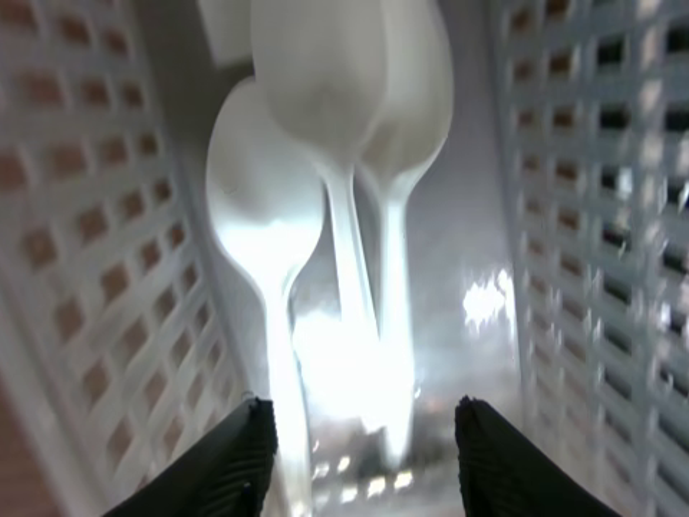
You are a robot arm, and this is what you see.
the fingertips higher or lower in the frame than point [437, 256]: lower
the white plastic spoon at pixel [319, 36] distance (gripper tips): 0.105 meters
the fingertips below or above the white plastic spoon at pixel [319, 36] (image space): below
